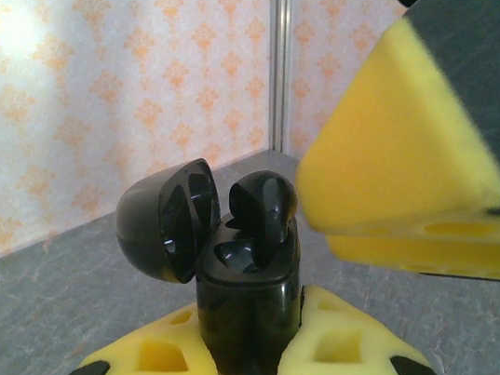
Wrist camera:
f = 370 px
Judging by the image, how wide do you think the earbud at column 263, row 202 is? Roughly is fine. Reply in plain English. Looks like 14 mm.
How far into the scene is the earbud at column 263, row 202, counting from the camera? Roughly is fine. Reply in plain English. Roughly 79 mm from the viewpoint.
